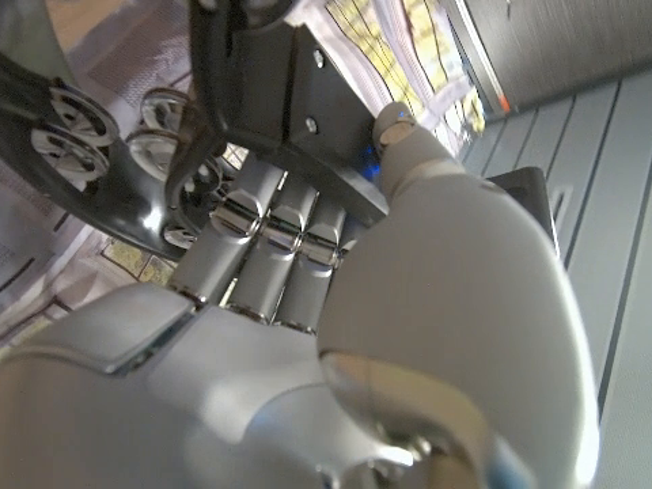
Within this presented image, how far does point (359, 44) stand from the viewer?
800 millimetres

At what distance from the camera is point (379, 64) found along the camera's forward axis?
84.8 cm

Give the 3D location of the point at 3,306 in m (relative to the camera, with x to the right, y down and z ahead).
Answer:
(-0.478, 0.085, 0.432)

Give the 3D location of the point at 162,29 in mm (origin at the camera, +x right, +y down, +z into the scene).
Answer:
(-292, -353, 541)

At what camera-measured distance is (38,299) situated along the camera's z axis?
451mm

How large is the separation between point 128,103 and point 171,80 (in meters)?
0.081

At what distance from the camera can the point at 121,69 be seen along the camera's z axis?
505 millimetres

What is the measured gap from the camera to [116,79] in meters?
0.499

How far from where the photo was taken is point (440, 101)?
1.029 meters

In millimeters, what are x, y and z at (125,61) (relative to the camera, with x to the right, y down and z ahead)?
(-339, -284, 511)

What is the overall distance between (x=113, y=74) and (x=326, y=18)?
489 mm

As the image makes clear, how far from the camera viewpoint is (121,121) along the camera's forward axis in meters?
0.499

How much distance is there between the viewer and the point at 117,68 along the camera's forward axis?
505mm

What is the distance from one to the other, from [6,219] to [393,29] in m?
0.957

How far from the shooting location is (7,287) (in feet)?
1.452

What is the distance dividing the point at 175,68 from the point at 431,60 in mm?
788
